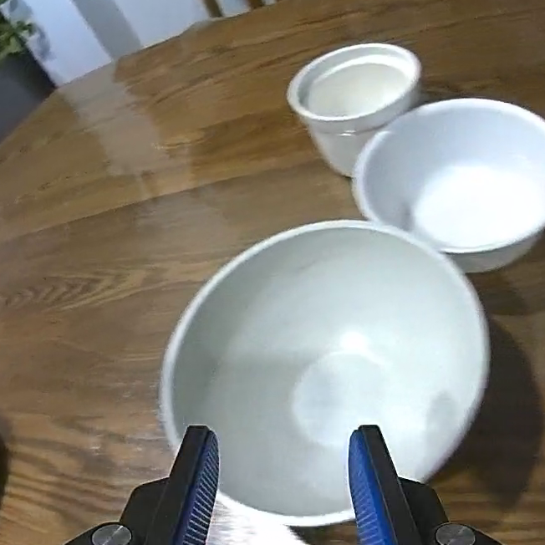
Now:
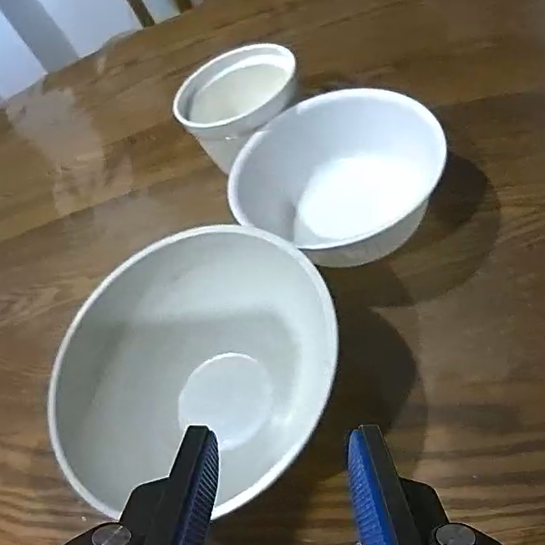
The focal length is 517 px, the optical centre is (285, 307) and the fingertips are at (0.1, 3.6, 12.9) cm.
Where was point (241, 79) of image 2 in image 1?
[358, 77]
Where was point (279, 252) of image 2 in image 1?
[418, 253]
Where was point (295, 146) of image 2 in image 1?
[417, 149]
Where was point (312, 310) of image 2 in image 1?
[450, 313]
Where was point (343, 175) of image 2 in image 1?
[462, 182]
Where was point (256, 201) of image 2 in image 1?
[381, 199]
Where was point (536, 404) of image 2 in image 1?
out of view
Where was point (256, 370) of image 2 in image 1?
[376, 370]
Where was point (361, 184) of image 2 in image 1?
[482, 192]
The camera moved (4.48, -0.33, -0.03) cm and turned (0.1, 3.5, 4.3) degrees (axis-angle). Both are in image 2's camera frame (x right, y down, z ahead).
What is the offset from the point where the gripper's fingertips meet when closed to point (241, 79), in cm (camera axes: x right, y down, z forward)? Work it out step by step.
Match in image 1: (358, 77)
Lens distortion: too large to triangulate
Depth ≈ 31.8 cm
Right of the camera ≈ -2.8 cm
Down from the camera ≈ -15.1 cm
From the fingertips = (right, down, depth) − fingertips = (-2.8, -15.1, 31.8) − (0.1, 3.6, 12.9) = (-2.9, -18.7, 18.9) cm
Would the fingertips close on that exact spot? no
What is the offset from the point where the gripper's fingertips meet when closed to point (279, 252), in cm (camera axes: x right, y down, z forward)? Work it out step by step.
Match in image 1: (418, 253)
Lens distortion: small
Corrected for the turn = (418, 253) rotated by (-0.1, -3.5, -4.3) degrees = (381, 246)
Parallax in x = 381 − 279 = 102 px
Pixels from centre = 381 − 285 = 96 px
Depth = (focal length × move right − pixels from centre × move ahead) / parallax = (517 × 4.48 − 96 × (-0.03)) / 102 = (2316.16 − (-2.88)) / 102 = 2319.04 / 102 = 22.7 cm
Right of the camera = (x − centre x) × depth / focal length = (279 − 285) × 22.7 / 517 = -0.3 cm
Down from the camera = (y − centre y) × depth / focal length = (252 − 307) × 22.7 / 517 = -2.4 cm
From the fingertips = (right, down, depth) − fingertips = (-0.3, -2.4, 22.7) − (0.1, 3.6, 12.9) = (-0.4, -6.0, 9.8) cm
Would the fingertips close on that exact spot? no
